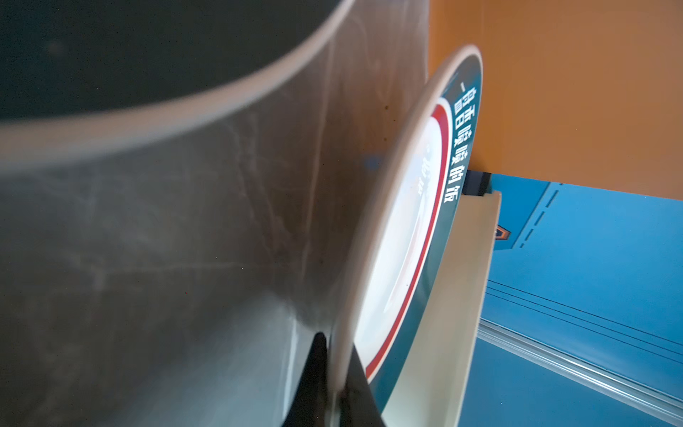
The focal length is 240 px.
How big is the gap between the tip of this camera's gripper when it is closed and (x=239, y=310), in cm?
3.8

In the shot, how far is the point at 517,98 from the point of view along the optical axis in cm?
25.1

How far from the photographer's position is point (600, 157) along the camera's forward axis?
25.7cm

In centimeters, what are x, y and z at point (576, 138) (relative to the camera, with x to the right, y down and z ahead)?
(26.0, -7.1, 25.4)

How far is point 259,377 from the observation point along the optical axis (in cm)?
10.6

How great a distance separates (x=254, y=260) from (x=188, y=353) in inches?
1.25

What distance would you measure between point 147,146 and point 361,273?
0.06 meters

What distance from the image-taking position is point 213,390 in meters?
0.08

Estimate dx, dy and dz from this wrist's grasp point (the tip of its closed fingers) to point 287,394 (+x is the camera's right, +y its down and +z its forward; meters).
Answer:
(-0.024, 0.044, 0.037)

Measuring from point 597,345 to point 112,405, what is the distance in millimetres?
832

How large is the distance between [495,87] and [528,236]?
0.861 feet

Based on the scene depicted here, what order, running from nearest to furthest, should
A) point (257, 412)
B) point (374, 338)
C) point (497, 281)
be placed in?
point (257, 412), point (374, 338), point (497, 281)

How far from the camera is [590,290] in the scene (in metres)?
0.42

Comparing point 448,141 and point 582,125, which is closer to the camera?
point 448,141

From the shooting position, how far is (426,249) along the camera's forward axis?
0.634ft

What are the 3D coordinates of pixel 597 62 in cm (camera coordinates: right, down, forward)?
(22.6, -11.7, 20.4)

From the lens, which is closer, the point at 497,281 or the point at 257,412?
the point at 257,412

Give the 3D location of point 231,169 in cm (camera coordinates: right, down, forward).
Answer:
(-3.0, -1.1, 7.1)

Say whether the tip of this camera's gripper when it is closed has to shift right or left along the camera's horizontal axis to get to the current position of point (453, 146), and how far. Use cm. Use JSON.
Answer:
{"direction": "right", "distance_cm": 8.4}

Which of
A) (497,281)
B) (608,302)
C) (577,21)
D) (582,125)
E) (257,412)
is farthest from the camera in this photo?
(497,281)

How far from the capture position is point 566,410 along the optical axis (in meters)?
0.60

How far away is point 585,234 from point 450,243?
234 mm

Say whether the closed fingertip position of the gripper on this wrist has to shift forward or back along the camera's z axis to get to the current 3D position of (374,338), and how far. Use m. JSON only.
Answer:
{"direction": "forward", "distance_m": 0.058}

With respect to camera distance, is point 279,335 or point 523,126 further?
point 523,126

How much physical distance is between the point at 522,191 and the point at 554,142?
8.3 cm

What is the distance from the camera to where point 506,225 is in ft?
1.30

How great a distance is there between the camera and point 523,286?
503 mm
